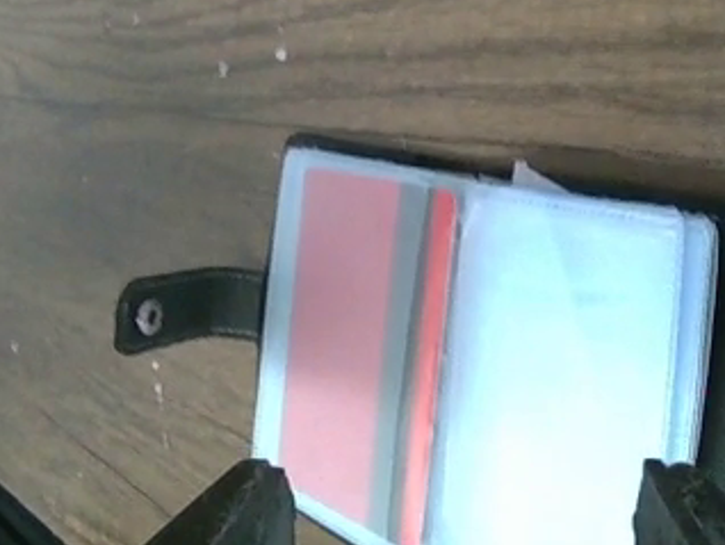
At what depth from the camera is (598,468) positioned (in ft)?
0.550

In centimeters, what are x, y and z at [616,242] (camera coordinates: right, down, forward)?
(4.7, -0.6, 16.2)

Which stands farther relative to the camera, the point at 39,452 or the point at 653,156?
the point at 39,452

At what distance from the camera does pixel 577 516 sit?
0.568 feet

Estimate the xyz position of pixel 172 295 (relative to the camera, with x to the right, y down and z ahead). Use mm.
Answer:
(-53, 6, 257)

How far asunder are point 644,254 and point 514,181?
0.040 metres

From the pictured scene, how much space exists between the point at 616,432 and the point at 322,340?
93 millimetres

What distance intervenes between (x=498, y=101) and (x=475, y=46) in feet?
0.051

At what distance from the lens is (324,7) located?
24.9 cm

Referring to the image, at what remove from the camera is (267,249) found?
10.78 inches

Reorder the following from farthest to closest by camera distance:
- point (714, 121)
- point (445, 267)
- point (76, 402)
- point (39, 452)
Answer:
1. point (39, 452)
2. point (76, 402)
3. point (445, 267)
4. point (714, 121)

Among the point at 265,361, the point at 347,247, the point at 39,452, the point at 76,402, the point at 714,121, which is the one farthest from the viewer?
the point at 39,452

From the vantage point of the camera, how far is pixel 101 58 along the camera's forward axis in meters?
0.362

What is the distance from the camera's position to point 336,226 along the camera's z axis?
9.06 inches

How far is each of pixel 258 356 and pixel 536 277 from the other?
10.9 centimetres

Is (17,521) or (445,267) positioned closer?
(445,267)

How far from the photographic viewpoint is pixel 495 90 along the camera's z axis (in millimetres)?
200

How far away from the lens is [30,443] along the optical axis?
1.394 feet

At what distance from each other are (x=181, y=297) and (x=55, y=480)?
182 mm

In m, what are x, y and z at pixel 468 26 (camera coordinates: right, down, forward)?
(0.025, -0.059, 0.206)

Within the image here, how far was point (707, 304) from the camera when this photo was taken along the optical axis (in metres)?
0.148

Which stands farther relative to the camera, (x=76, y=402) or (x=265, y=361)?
(x=76, y=402)
